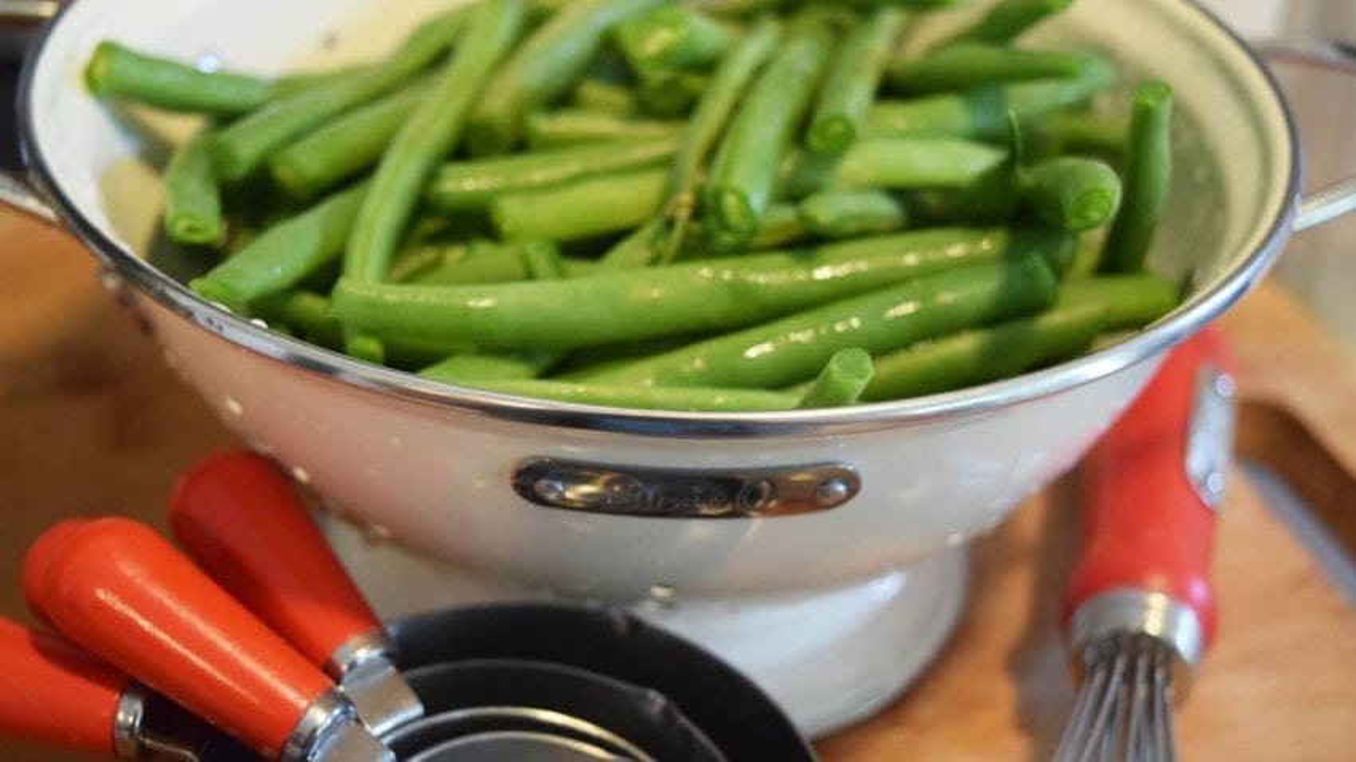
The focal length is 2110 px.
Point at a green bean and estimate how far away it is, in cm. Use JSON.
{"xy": [672, 292], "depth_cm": 31.6}
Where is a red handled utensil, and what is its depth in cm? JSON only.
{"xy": [291, 579], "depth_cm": 30.7}
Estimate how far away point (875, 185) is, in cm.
33.5
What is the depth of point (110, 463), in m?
0.388
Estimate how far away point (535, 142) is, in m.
0.354
